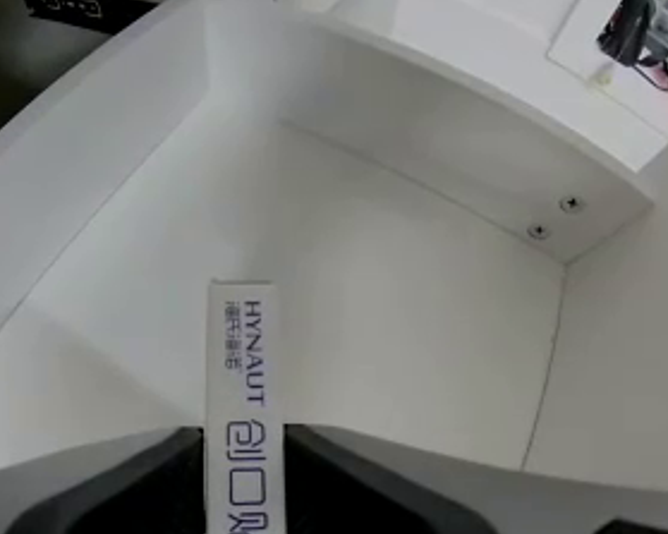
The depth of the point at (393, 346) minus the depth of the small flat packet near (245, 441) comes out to 10.8 centimetres.
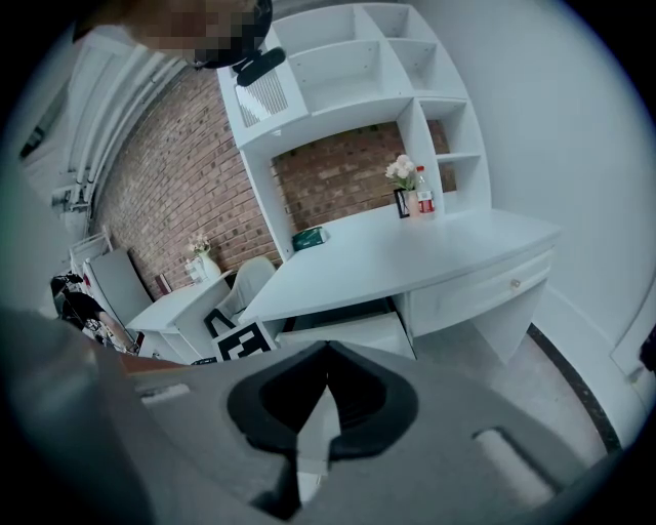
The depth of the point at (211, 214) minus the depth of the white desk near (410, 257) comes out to 54.3 centimetres.
